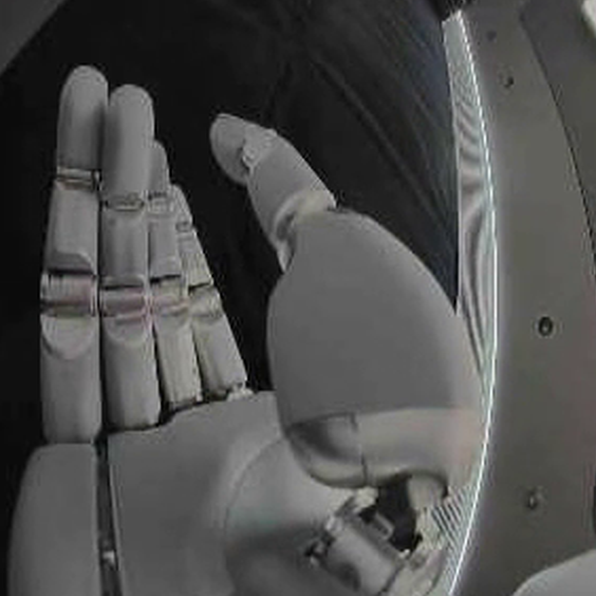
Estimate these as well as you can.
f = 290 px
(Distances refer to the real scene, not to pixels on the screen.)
From point x=41, y=165 to point x=161, y=43 it is 19.3 cm.
Point x=146, y=66 is at a depth of 25.3 cm.
The distance of point x=146, y=66 from point x=11, y=220 is about 21.0 cm.
Straight-line distance, point x=153, y=36 to point x=155, y=56: 2.5 cm.
Relative to the camera, point x=161, y=43 sits at a depth of 26.2 cm.
The camera is separated from point x=140, y=47 by 24.5 cm.
